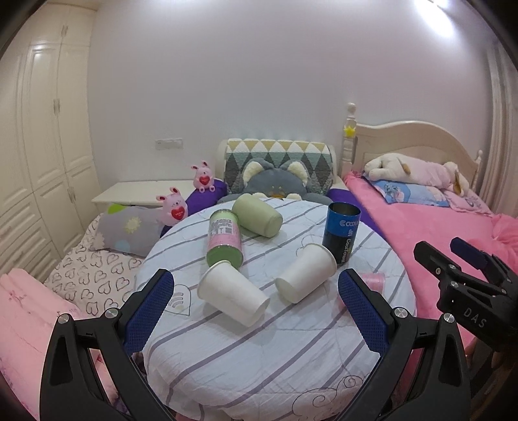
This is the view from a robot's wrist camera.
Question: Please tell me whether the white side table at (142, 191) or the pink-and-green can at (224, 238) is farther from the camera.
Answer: white side table

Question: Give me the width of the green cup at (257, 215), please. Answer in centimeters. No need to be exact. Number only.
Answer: 7

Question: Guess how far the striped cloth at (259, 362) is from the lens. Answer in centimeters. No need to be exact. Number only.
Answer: 20

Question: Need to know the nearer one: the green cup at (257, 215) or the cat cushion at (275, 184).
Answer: green cup

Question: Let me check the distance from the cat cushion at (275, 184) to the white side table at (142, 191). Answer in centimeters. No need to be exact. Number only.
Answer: 103

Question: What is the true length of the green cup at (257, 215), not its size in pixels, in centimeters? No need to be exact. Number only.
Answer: 12

